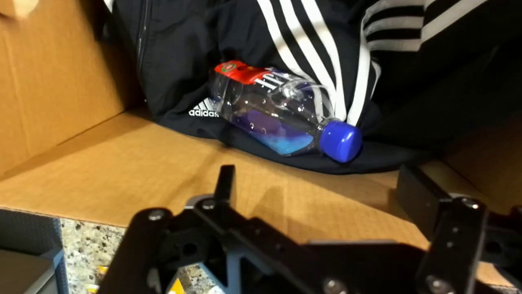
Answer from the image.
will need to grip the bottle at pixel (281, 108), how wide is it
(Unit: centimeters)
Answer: 7.0 centimeters
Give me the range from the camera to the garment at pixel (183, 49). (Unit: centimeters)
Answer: 28.1 centimeters
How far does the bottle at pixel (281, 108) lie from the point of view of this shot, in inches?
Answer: 9.9 inches
